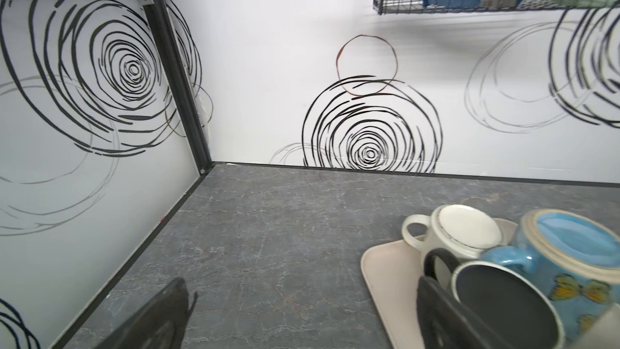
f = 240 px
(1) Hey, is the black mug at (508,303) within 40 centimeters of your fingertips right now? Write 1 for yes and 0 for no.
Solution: 1
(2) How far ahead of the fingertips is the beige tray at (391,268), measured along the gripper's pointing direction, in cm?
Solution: 18.0 centimeters
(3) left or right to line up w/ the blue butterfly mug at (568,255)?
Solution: right
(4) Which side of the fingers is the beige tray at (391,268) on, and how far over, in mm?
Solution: right by 130 millimeters
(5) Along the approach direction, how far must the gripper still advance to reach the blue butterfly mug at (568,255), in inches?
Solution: 3.8 inches
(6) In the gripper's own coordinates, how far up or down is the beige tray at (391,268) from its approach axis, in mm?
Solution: down by 213 millimeters
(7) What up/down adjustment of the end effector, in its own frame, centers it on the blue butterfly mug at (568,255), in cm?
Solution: down by 9.6 centimeters
